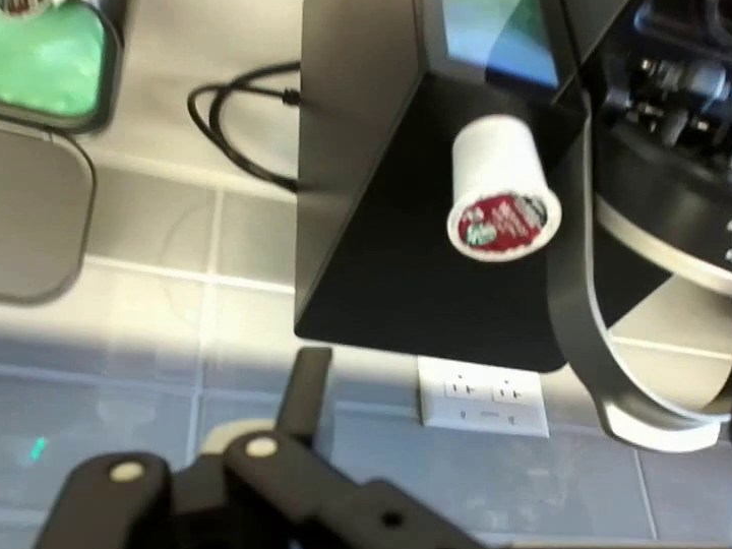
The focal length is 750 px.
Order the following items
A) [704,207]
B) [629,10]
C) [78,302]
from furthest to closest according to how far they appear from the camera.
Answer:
[78,302]
[629,10]
[704,207]

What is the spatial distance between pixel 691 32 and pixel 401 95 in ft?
0.443

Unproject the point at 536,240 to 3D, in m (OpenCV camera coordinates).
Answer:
(0.072, -0.014, 0.311)

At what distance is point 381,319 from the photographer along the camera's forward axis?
45.2cm

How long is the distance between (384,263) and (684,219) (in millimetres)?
165

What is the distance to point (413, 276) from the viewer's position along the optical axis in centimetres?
41.8

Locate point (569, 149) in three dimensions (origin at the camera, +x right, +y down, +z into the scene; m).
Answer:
(0.095, -0.058, 0.345)

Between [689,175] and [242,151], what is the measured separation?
48.0 centimetres

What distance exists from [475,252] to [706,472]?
1.680ft

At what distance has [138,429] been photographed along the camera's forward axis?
1.754ft

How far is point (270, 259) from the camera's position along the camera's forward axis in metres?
0.658

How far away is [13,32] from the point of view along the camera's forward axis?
0.472 m

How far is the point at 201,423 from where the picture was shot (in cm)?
55.4

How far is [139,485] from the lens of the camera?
0.104m

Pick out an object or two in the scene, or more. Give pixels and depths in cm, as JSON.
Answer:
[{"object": "white pod", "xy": [501, 184], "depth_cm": 29.1}]

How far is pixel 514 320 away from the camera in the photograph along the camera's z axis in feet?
1.481

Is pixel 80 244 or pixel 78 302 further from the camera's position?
pixel 78 302

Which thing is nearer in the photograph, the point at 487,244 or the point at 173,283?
the point at 487,244
